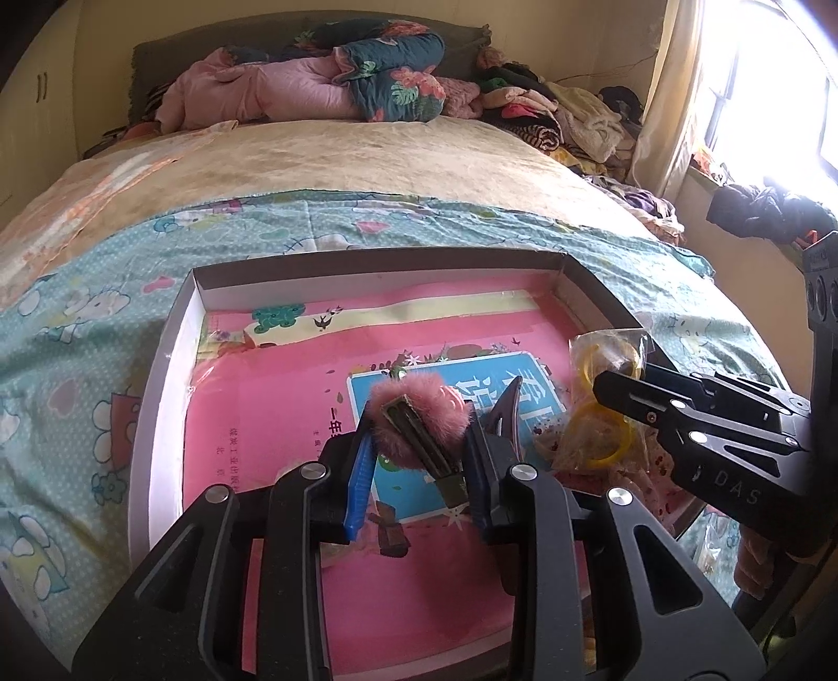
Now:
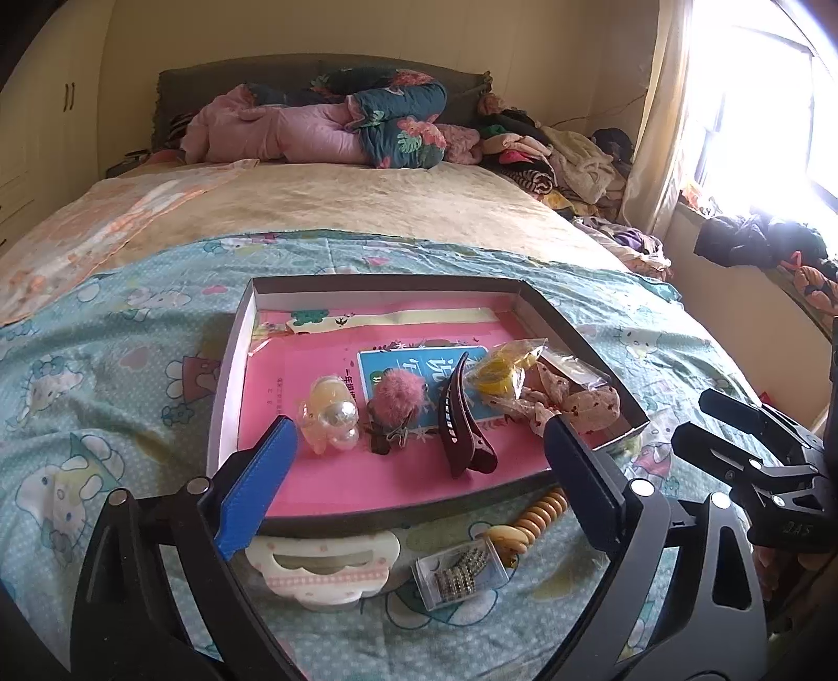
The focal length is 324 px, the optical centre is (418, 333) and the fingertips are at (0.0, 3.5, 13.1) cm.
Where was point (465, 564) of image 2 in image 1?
out of view
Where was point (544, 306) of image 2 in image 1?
[595, 287]
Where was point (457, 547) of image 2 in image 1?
out of view
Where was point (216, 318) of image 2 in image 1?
[152, 328]
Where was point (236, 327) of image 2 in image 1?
[166, 342]
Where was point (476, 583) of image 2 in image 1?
out of view
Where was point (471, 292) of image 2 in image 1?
[501, 270]
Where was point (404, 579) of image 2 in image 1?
out of view
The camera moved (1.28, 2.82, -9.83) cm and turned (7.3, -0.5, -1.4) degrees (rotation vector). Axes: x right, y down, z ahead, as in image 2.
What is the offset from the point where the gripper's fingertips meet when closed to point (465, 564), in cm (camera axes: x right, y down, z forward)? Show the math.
Match in image 1: out of view, so can't triangulate
Estimated depth: about 13.2 cm
Right of the camera: about 2.4 cm
Down from the camera: about 11.7 cm
From the fingertips = (right, down, depth) - fingertips = (2.4, 11.7, 13.2) - (0.0, 3.5, 13.1) = (2.4, 8.2, 0.1) cm
If I closed now, would that point be between the fingertips? no
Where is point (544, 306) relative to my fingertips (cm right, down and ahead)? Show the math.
Match in image 1: (595, 287)
Lens distortion: too large to triangulate
Estimated depth: about 33.3 cm
Right of the camera: about 13.8 cm
Down from the camera: about -3.0 cm
From the fingertips = (right, down, depth) - fingertips = (13.8, -3.0, 33.3) - (0.0, 3.5, 13.1) = (13.8, -6.5, 20.2) cm
If I closed now, would that point be between the fingertips? no
